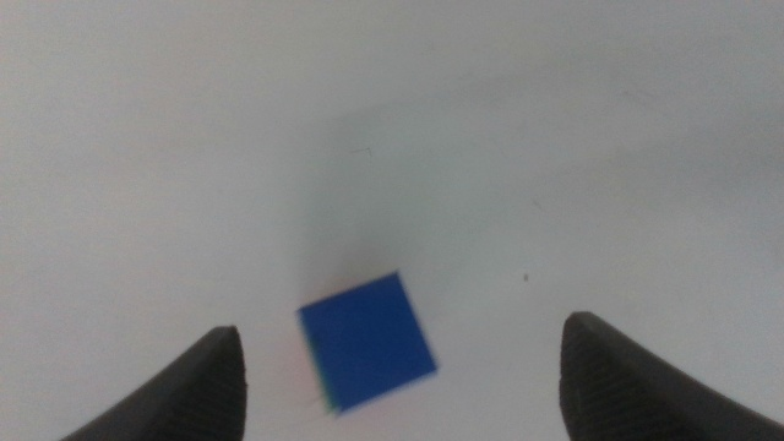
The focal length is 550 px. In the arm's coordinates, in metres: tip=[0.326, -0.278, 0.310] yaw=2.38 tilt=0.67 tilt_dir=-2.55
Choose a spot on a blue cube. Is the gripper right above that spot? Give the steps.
Blue cube: pixel (366, 339)
Going straight down, the gripper lands at: (350, 378)
Error right in the image ≈ 0.008 m
Error up in the image ≈ 0.017 m
Image right, in the arm's axes = (cos(yaw), sin(yaw)) = (cos(2.38), sin(2.38)) = (-0.724, 0.690)
Image up, in the arm's axes = (-sin(yaw), cos(yaw)) = (-0.690, -0.724)
Move = error right · image right + error up · image up = 0.008 · (-0.724, 0.690) + 0.017 · (-0.690, -0.724) = (-0.018, -0.007) m
Target = tip + move = (0.326, -0.278) + (-0.018, -0.007) = (0.308, -0.285) m
Distance to move = √((-0.018)² + (-0.007)²) = 0.019 m
Lined up (within 0.02 m)? 0.019 < 0.02, so yes
